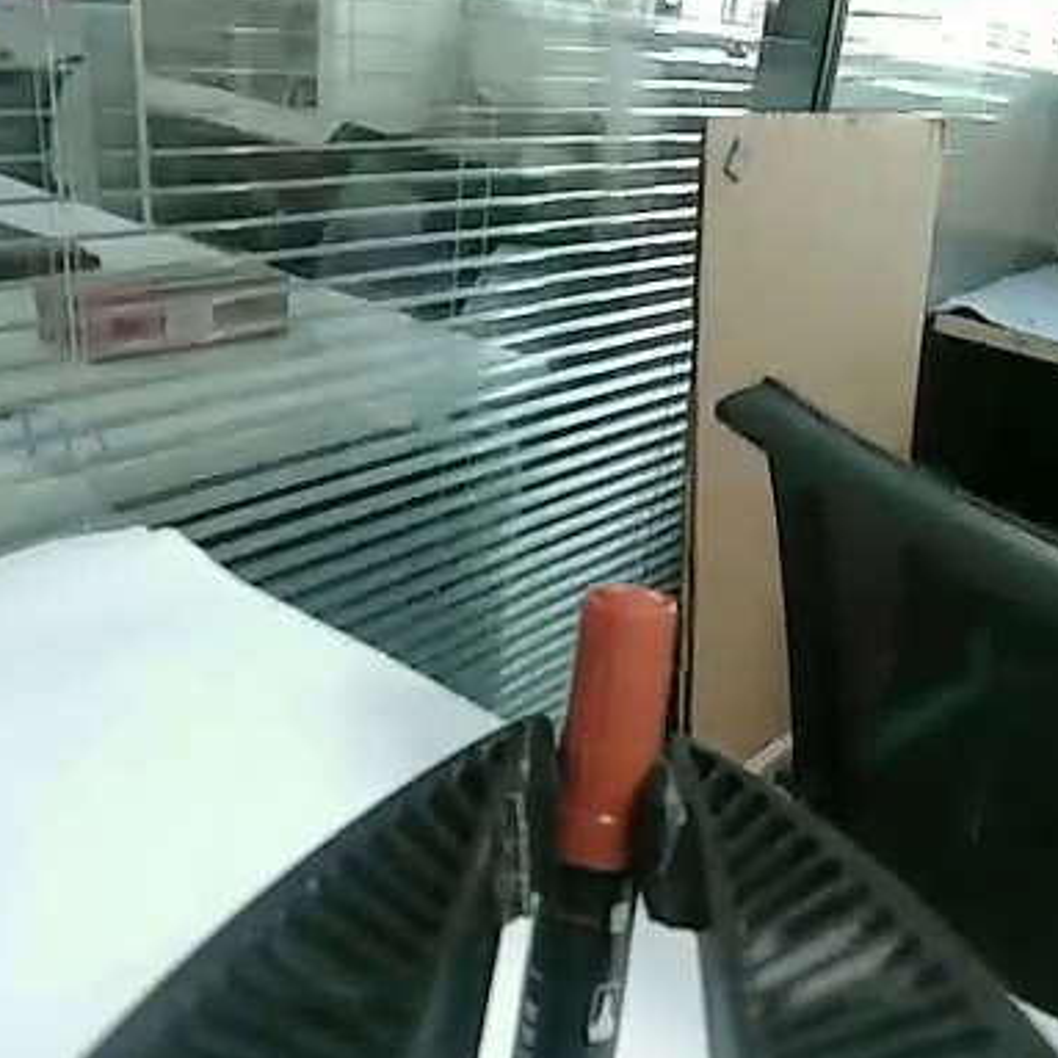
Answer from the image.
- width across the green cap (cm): not in this picture
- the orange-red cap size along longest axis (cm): 3
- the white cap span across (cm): can't see any white cap
